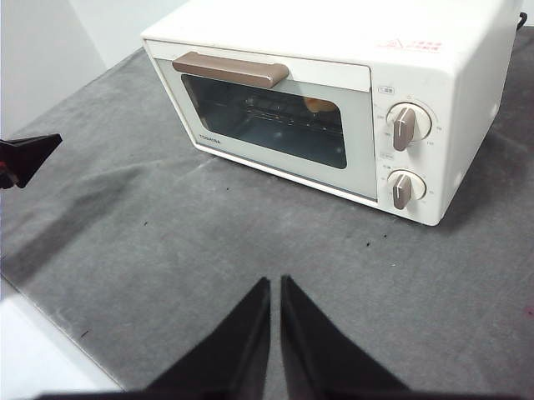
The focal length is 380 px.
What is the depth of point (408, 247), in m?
0.41
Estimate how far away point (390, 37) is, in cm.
30.6
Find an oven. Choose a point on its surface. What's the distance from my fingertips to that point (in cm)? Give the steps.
Where the fingertips would meet: pixel (276, 289), depth ≈ 12.3 cm
Oven: pixel (334, 92), depth ≈ 33.9 cm
Ahead = object depth - fingertip depth = 33.9 - 12.3 = 21.6 cm
Right of the fingertips ≈ 5.3 cm
Down from the fingertips ≈ -12.5 cm
Distance = √(ahead² + right² + down²) = √(21.6² + 5.3² + (-12.5)²) = 25.5 cm
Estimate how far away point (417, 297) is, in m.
0.37
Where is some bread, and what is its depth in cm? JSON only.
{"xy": [317, 105], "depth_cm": 37.0}
